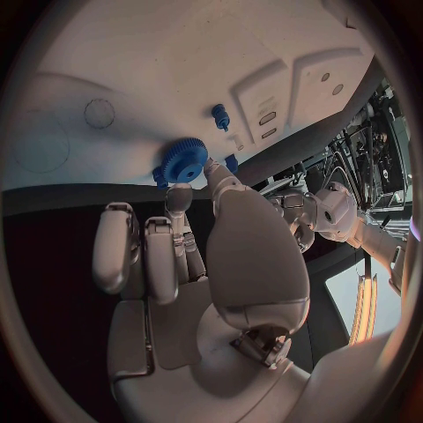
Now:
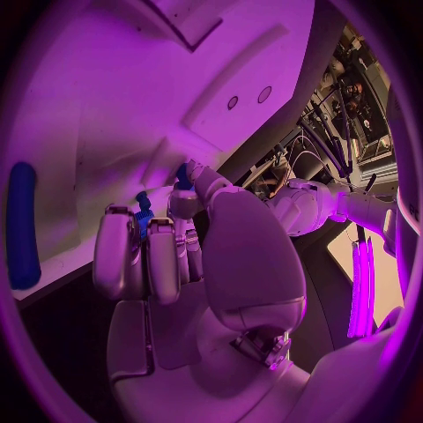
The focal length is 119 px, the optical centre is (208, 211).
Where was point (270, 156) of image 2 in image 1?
[289, 174]
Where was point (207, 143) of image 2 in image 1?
[288, 103]
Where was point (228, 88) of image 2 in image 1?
[328, 64]
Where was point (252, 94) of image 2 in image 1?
[332, 83]
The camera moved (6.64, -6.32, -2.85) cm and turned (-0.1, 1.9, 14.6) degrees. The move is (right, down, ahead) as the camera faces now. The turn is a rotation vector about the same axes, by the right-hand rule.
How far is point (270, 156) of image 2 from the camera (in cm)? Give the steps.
In image 1: (289, 174)
Lens distortion: too large to triangulate
Estimated depth ≈ 133.8 cm
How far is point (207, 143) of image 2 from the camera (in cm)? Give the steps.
In image 1: (288, 103)
Lens distortion: too large to triangulate
Estimated depth ≈ 13.5 cm
